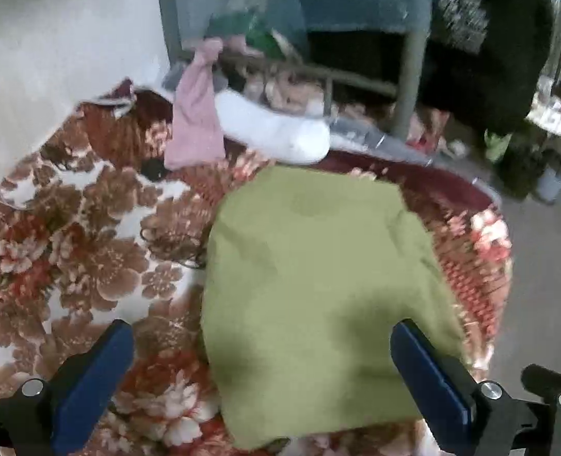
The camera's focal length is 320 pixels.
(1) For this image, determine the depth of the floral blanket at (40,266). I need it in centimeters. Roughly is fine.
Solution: 58 cm
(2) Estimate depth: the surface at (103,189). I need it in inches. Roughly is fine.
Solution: 29 in
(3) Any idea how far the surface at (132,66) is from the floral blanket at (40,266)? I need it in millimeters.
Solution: 747 mm
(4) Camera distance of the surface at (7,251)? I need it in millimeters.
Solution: 590 mm
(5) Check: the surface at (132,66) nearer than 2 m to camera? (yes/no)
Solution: yes
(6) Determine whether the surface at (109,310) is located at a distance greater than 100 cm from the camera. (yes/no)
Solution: no
